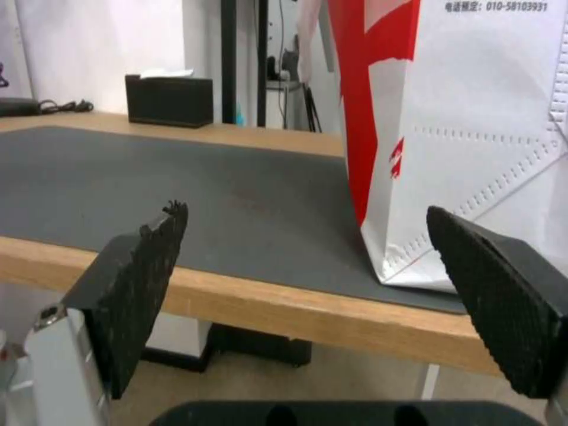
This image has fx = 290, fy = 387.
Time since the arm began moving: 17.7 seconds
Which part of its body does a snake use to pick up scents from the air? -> A snake flicks out its tongue to pick up scents from the air.
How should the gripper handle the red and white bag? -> Grip it gently from the sides so that it doesn't get crushed or tip over.
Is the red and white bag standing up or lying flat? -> Standing upright
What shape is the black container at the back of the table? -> It is a rectangular box.
Find which of the spot at pixel (147, 169) and the black tissue box at pixel (168, 92) lies farther from the camera. -> The farther one is the black tissue box at pixel (168, 92).
Distance of the spot at pixel (430, 110) from the lens in cm? -> The camera is 21.6 centimetres from the spot at pixel (430, 110).
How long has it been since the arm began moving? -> 17.7 seconds
